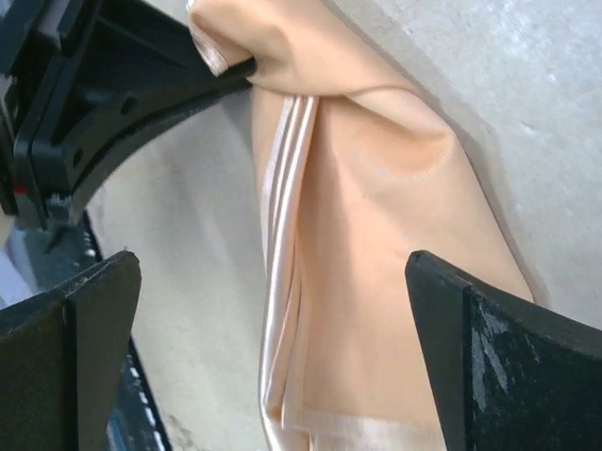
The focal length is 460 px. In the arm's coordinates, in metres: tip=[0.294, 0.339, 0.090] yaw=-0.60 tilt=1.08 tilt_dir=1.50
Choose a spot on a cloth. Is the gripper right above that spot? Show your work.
Cloth: at (367, 183)
Spot straight below the gripper: (372, 244)
Offset right in the picture ≈ 0.000 m
Offset up in the picture ≈ 0.025 m
Picture right, in the arm's axes = (cos(yaw), sin(yaw)) = (cos(-0.60), sin(-0.60)) = (0.825, -0.565)
Picture up, in the arm's axes = (-sin(yaw), cos(yaw)) = (0.565, 0.825)
Move = offset right × picture right + offset up × picture up = 0.000 × (0.825, -0.565) + 0.025 × (0.565, 0.825) = (0.014, 0.021) m
Goal = tip + move = (0.294, 0.339) + (0.014, 0.021) = (0.308, 0.360) m
Length of the move = √(0.014² + 0.021²) = 0.025 m
Lined up (within 0.02 m)? 0.025 ≥ 0.02, so no
